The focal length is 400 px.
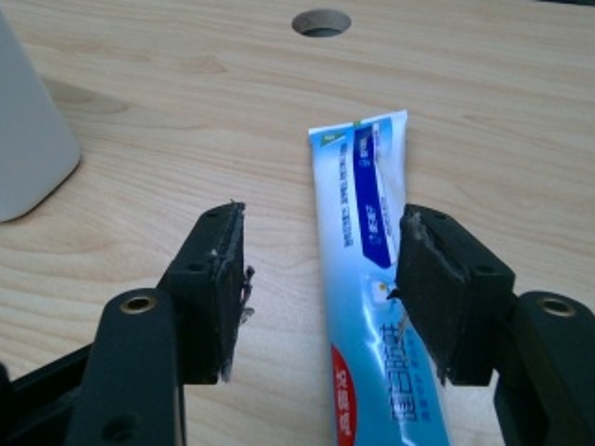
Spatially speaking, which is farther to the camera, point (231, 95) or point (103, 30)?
point (103, 30)

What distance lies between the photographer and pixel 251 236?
20.7cm

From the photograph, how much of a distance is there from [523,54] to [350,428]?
293mm

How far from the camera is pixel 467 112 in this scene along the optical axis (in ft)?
0.850

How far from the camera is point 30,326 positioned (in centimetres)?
18.2

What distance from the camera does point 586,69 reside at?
0.280 metres

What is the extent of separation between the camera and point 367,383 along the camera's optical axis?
128 millimetres

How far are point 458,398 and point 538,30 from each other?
0.295 m

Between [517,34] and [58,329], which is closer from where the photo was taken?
[58,329]

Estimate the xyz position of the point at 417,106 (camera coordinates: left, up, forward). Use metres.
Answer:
(-0.078, 0.076, 0.264)

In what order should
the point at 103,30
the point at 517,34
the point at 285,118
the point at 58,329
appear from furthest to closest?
1. the point at 103,30
2. the point at 517,34
3. the point at 285,118
4. the point at 58,329

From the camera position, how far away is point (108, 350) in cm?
5.9

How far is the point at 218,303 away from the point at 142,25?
0.360 m

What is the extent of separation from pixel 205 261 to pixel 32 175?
7.45 inches

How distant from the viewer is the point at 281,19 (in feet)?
1.136

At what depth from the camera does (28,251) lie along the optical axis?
0.208 metres

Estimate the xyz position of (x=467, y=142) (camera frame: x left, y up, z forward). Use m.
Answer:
(-0.101, 0.048, 0.242)

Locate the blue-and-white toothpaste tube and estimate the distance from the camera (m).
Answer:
[367,270], 0.155 m
